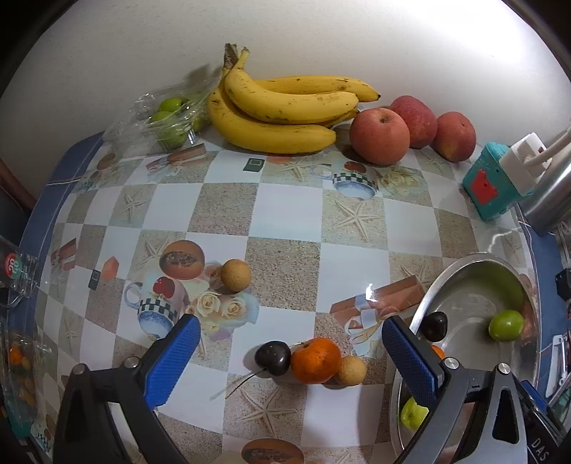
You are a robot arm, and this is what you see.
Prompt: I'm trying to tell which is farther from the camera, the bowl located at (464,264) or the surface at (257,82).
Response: surface at (257,82)

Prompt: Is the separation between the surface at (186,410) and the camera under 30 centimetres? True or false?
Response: true

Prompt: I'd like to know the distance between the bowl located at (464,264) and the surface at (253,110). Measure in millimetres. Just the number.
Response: 267

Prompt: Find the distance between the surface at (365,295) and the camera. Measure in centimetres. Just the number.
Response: 17.9

